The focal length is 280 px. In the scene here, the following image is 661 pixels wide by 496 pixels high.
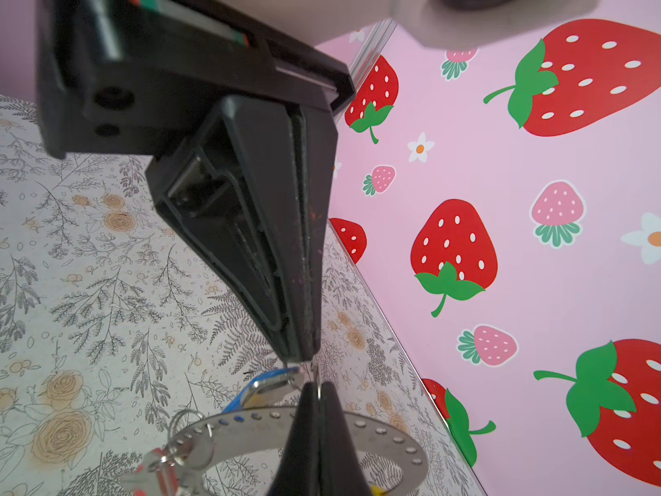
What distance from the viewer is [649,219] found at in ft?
1.29

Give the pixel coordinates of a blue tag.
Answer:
(247, 393)

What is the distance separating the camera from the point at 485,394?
519 millimetres

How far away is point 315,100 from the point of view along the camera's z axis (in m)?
0.09

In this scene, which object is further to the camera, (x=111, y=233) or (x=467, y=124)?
(x=467, y=124)

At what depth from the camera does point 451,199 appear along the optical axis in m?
0.58

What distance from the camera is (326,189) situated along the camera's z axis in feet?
0.32

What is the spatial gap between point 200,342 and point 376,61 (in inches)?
28.60

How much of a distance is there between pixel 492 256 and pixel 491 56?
0.35m

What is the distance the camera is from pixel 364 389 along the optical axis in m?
0.47

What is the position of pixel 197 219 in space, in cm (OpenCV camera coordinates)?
(-5.1, -1.0, 10.4)

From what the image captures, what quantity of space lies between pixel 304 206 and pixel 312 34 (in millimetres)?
54

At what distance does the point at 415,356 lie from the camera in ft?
2.01

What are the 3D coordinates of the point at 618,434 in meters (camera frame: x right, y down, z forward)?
(0.398, 0.241, 0.407)

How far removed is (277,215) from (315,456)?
0.06 m

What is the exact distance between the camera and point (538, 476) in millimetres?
462

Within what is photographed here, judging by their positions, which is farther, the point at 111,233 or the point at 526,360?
the point at 526,360

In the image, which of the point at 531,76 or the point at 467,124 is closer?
the point at 531,76
